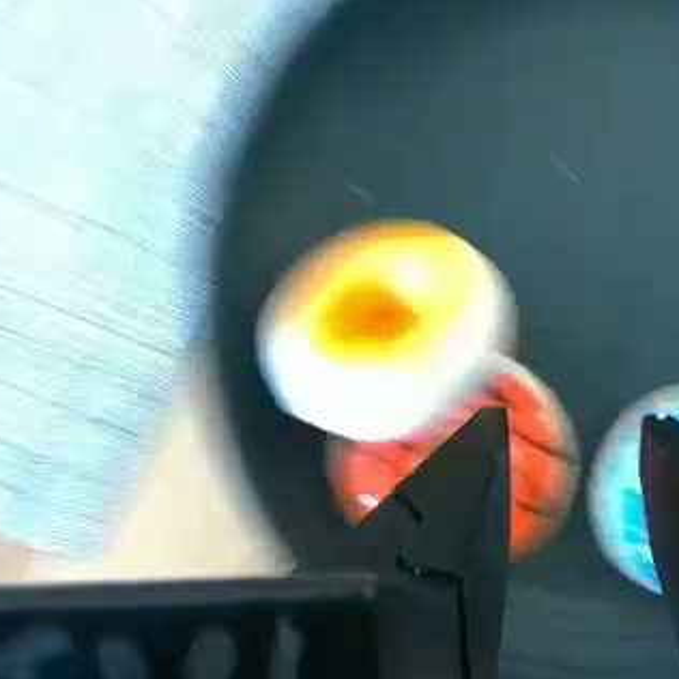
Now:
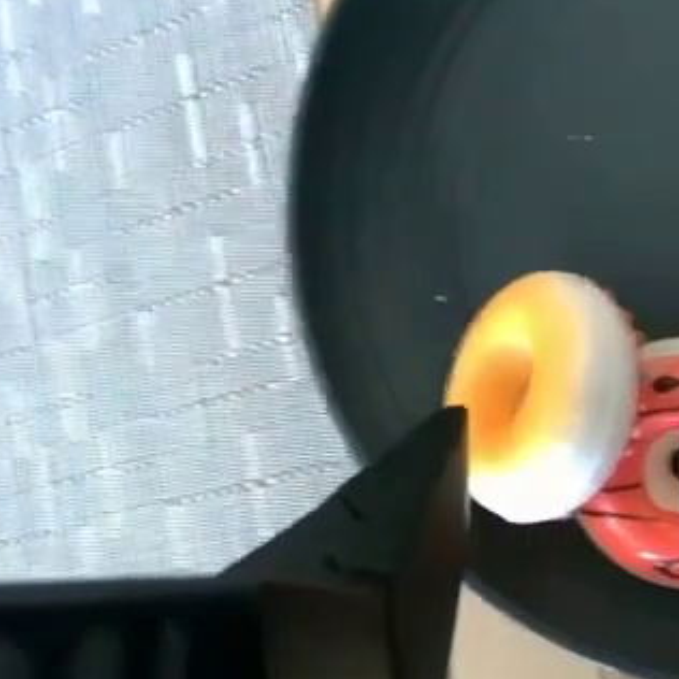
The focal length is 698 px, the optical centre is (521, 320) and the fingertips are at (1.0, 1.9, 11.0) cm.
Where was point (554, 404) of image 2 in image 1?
[427, 352]
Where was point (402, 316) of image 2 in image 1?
[314, 181]
